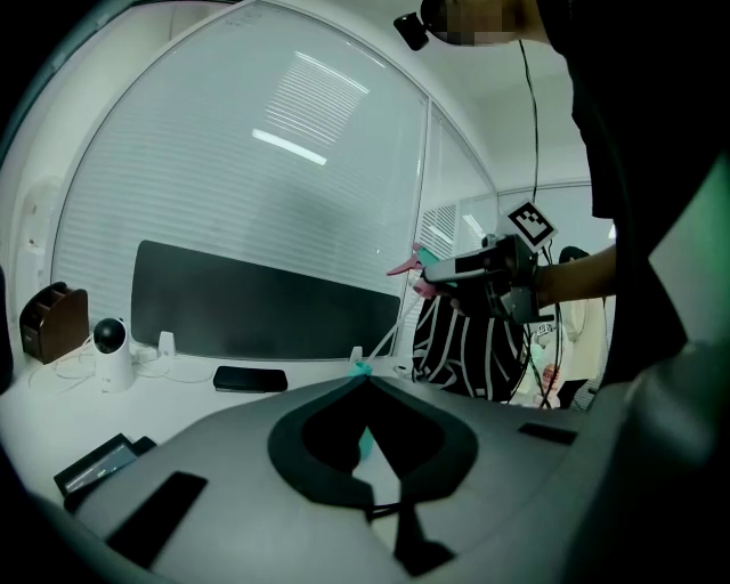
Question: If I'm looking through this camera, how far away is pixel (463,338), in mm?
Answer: The depth of pixel (463,338) is 407 mm.

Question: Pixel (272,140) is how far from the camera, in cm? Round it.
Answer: Pixel (272,140) is at a depth of 37 cm.

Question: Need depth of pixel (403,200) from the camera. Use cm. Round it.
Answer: Pixel (403,200) sits 68 cm from the camera.

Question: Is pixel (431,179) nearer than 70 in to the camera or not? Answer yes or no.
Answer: yes

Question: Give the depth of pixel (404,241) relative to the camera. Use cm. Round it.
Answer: Looking through the camera, pixel (404,241) is about 71 cm away.

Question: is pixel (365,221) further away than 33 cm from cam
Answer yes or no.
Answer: yes

